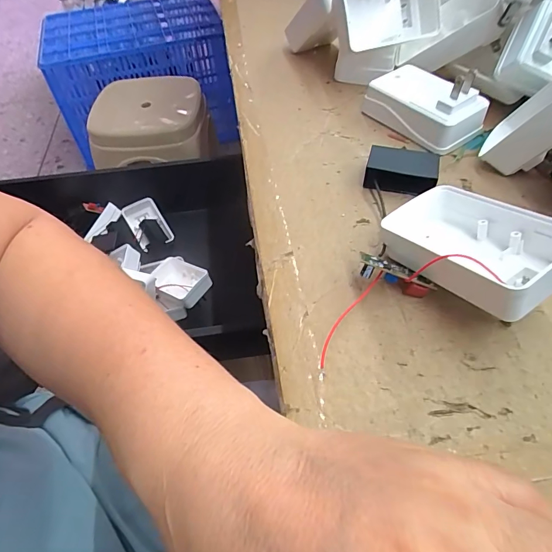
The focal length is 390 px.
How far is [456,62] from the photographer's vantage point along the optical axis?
0.352 meters

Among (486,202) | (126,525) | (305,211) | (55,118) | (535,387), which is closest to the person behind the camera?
(535,387)

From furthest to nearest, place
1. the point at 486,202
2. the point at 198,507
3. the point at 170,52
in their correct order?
the point at 170,52 → the point at 486,202 → the point at 198,507

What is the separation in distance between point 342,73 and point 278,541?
38.5 centimetres

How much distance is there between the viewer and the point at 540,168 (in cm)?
28.2

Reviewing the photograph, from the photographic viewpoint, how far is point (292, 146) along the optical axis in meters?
0.318

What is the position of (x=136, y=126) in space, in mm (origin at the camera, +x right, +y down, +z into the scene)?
(-351, -374, 985)

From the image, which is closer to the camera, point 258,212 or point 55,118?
point 258,212

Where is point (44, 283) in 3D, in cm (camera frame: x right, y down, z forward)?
(-11.3, 0.3, 19.1)

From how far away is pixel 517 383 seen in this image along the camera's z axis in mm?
194

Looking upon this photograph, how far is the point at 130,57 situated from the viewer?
1.449 m

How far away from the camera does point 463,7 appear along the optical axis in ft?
1.175

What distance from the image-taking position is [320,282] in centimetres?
23.4

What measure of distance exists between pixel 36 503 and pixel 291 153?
30.3cm

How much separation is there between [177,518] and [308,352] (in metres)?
0.108

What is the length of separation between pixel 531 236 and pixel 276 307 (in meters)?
0.141

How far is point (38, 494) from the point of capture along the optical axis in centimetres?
25.6

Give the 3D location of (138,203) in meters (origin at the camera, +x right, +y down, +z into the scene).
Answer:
(-0.240, -0.127, 0.684)

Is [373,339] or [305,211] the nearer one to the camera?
[373,339]

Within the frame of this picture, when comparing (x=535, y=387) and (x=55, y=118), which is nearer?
(x=535, y=387)

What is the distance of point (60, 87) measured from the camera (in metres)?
1.395

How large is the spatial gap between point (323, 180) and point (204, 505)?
0.232m

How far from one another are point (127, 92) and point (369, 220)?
102.3 centimetres
